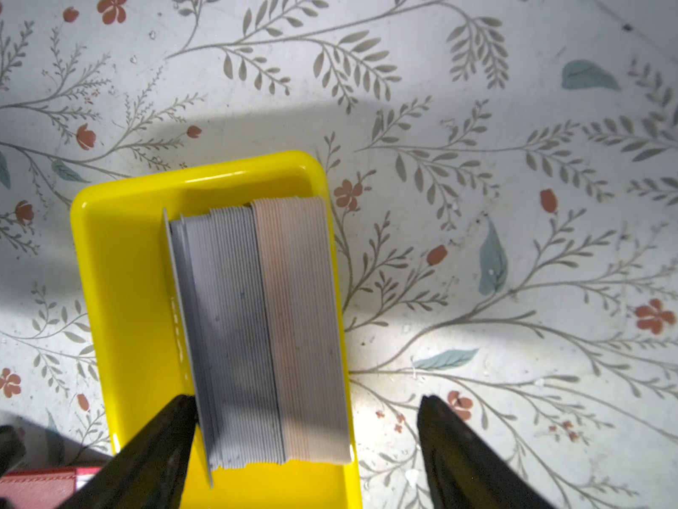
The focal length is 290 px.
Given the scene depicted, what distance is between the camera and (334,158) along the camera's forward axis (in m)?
0.13

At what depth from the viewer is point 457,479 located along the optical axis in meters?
0.08

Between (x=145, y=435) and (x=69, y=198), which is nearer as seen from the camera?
(x=145, y=435)

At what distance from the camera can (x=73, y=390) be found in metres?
0.14

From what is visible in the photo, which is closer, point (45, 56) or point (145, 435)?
point (145, 435)

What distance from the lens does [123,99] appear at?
0.423ft

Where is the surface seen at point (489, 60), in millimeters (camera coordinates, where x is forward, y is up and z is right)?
(126, 76, 62)

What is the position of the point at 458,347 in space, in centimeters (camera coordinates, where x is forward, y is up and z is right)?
(13.9, -4.0, 5.4)

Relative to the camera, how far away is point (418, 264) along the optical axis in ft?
0.44

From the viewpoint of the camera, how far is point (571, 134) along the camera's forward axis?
12.8 cm

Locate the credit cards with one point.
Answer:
(251, 330)

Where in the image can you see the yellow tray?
(122, 286)

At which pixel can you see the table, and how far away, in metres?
(532,220), 0.132 metres

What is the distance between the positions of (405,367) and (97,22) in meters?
0.21

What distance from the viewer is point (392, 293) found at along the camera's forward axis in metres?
0.14

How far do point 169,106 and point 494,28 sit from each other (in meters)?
0.15

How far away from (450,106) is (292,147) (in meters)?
0.07

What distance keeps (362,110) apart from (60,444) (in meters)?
0.23

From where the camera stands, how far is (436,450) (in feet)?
0.29
